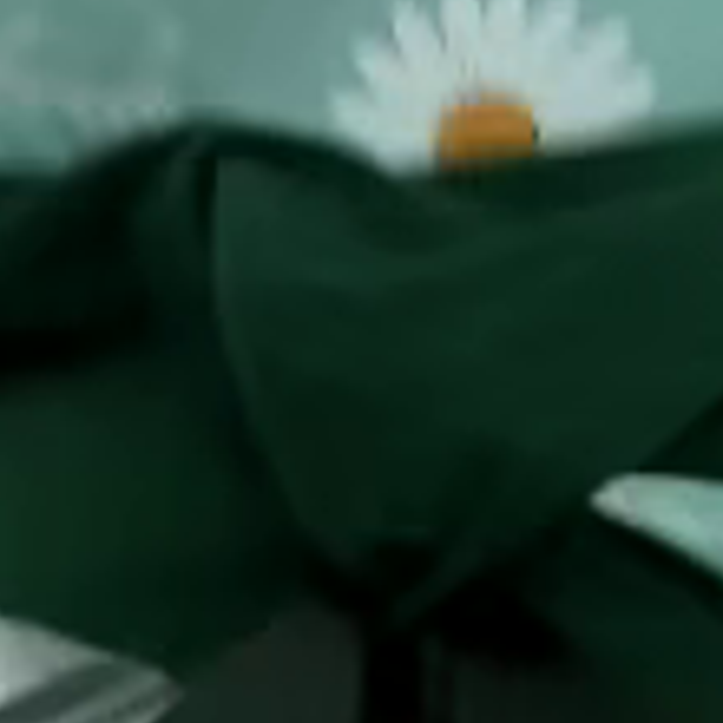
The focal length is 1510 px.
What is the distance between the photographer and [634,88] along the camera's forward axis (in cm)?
48.4

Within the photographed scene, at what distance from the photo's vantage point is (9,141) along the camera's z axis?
1.928 ft

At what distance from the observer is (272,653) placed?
0.157m

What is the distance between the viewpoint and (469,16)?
506 millimetres

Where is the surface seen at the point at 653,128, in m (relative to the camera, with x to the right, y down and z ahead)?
(0.094, -0.075, 0.482)

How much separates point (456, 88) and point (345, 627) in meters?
0.368

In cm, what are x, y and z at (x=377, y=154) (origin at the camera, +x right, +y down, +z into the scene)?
(0.6, -7.2, 52.2)

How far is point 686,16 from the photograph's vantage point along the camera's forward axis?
476mm

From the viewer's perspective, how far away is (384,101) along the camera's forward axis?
0.520 meters

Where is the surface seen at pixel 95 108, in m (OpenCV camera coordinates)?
(-0.101, -0.096, 0.570)

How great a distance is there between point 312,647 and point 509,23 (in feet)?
1.230

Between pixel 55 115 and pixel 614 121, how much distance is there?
220mm

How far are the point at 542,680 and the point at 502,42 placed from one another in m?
0.380

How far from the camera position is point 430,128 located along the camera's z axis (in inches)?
20.23

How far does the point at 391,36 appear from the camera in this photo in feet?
1.701

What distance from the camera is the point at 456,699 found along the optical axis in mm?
153

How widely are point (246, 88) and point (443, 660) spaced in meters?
0.406
